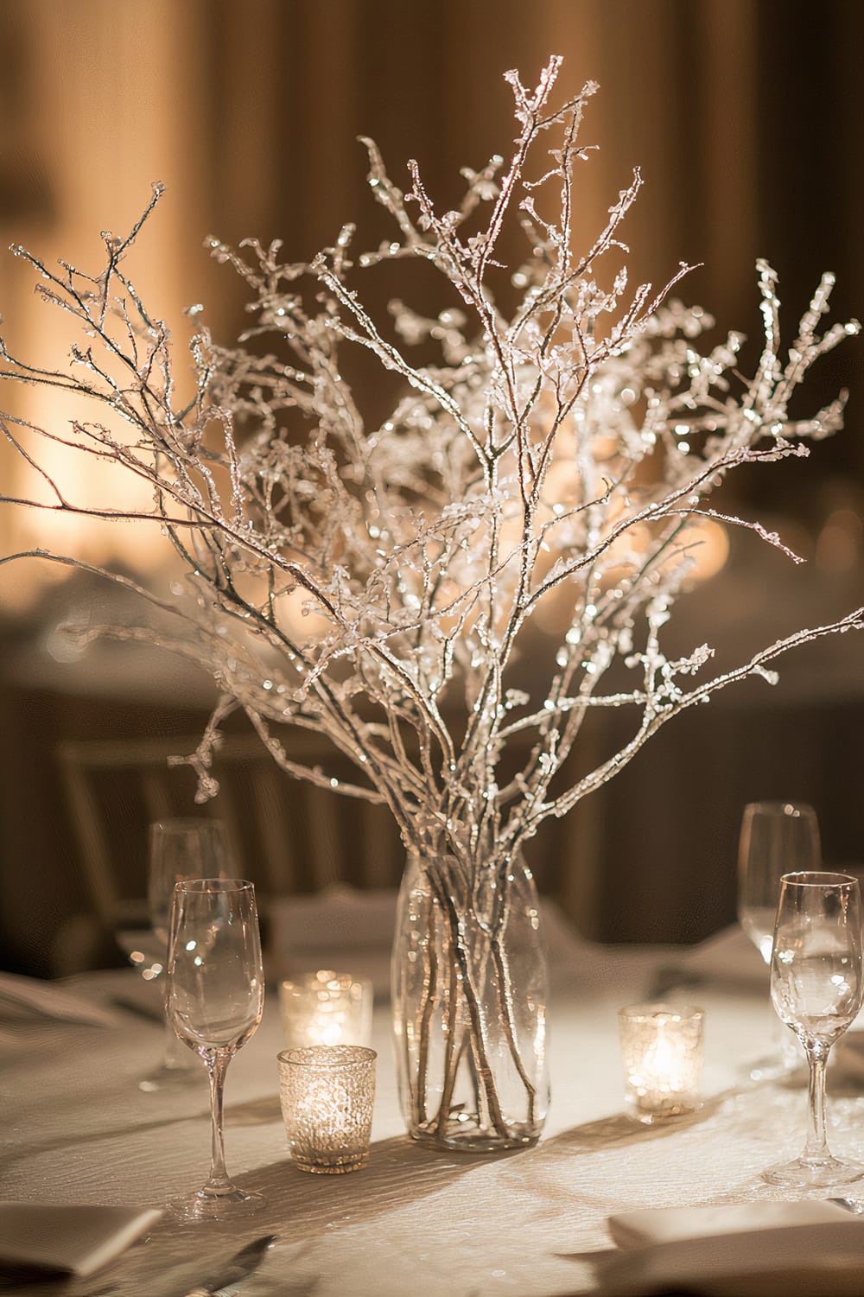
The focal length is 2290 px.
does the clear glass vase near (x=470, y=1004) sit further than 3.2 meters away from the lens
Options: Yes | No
No
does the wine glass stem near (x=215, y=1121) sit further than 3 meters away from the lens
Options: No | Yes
No
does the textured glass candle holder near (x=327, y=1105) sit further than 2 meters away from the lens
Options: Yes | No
No
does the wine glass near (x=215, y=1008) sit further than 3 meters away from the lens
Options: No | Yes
No
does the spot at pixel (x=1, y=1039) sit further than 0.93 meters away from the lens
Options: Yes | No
Yes
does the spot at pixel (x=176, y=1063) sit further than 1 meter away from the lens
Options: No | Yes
Yes
